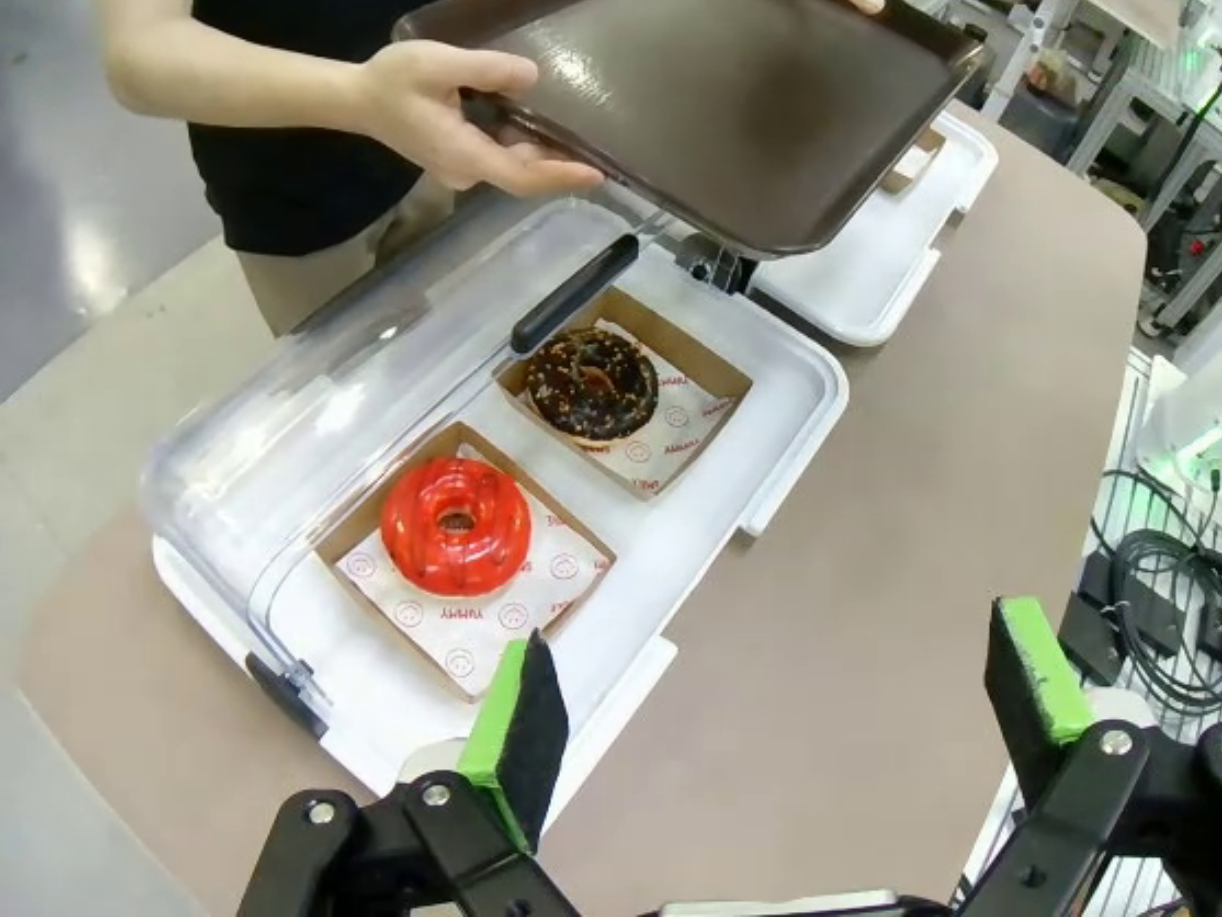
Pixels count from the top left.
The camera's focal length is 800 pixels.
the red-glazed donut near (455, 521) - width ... 0.095 metres
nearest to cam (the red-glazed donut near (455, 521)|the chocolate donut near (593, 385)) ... the red-glazed donut
